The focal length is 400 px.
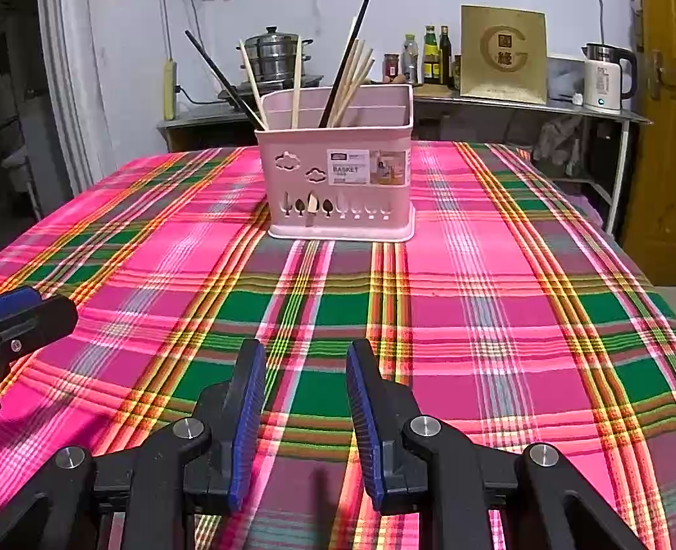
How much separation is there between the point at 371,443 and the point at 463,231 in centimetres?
33.8

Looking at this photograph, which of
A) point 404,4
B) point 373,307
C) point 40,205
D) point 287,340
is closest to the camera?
point 287,340

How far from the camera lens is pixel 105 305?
30.4 cm

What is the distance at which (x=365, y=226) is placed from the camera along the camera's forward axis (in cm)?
37.9

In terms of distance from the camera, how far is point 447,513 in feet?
0.188

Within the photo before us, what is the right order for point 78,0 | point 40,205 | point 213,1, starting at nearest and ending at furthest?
1. point 78,0
2. point 213,1
3. point 40,205

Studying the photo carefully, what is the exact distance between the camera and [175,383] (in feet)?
0.760

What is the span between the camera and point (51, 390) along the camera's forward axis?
21.7 centimetres

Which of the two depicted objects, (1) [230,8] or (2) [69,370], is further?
(1) [230,8]

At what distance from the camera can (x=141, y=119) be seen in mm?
1255

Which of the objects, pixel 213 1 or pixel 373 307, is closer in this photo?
pixel 373 307

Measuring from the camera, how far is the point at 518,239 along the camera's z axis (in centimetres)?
36.2

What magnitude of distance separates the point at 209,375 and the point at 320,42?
1685 millimetres

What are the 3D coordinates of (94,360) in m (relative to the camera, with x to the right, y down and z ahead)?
(-0.176, 0.066, 0.245)

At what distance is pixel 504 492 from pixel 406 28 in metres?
1.755

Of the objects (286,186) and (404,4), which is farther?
(404,4)

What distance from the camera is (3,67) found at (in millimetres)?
1805

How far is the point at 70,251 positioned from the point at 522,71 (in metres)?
1.295

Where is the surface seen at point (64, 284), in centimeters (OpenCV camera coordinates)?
(-28.0, 1.4, 33.8)

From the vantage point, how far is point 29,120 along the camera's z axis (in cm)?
141.8

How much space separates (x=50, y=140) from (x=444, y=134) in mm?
1810

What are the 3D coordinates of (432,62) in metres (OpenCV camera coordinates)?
(0.408, -0.867, 1.439)

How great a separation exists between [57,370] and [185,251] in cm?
18.3
